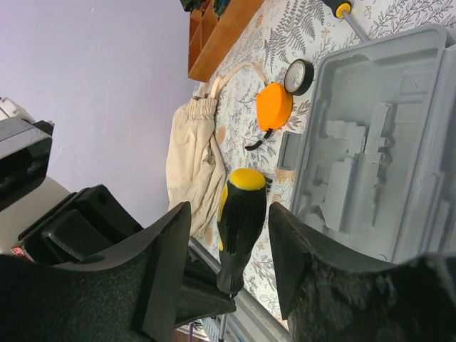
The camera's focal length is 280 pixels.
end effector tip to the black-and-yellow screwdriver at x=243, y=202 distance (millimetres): 18
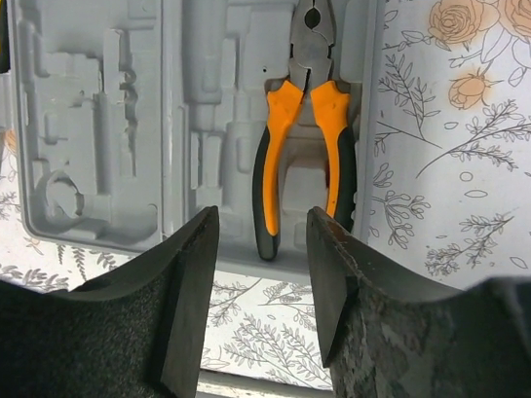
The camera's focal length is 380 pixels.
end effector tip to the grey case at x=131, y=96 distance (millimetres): 154
